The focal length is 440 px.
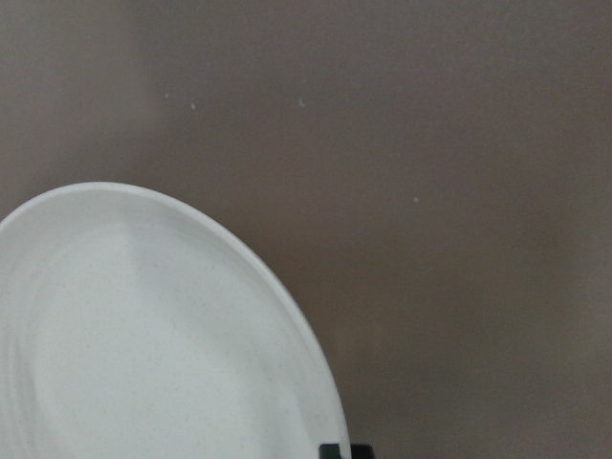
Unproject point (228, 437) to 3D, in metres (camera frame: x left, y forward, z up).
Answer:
(0.037, 0.209, -0.099)

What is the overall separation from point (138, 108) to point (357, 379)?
0.163 meters

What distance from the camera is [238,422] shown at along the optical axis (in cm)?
20.8

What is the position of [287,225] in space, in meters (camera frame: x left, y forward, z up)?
(0.009, 0.200, 0.001)

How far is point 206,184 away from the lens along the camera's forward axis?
20.6cm

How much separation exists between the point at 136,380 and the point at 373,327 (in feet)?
0.392

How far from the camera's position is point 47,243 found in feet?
0.692

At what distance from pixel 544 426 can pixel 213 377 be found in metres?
0.147

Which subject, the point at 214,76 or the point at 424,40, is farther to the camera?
the point at 214,76

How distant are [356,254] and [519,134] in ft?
0.264

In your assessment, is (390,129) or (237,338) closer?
(390,129)

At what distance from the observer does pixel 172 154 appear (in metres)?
0.208

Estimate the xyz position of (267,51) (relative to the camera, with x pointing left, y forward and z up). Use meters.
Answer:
(0.017, 0.188, 0.075)

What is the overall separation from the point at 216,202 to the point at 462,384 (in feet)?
0.448

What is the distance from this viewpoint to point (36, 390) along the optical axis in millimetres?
231

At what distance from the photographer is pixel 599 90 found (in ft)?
0.526

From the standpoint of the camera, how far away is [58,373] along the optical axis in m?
0.228

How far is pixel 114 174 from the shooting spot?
0.715ft

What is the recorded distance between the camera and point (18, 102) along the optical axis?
22.5 centimetres

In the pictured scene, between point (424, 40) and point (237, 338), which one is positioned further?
point (237, 338)

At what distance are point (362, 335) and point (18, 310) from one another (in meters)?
0.174
